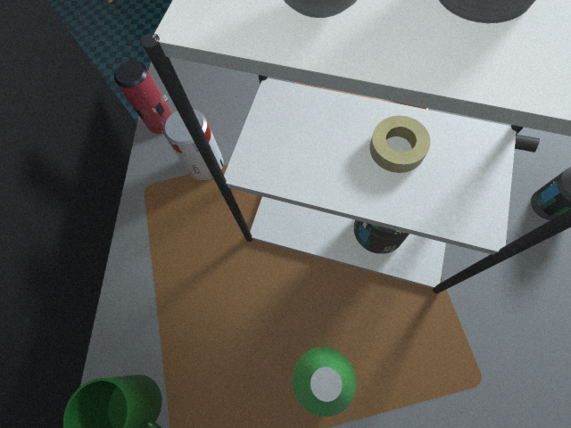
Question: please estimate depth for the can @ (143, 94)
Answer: 587 millimetres.

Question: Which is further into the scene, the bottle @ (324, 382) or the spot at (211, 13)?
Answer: The bottle @ (324, 382).

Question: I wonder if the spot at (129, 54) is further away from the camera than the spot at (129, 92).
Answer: Yes.

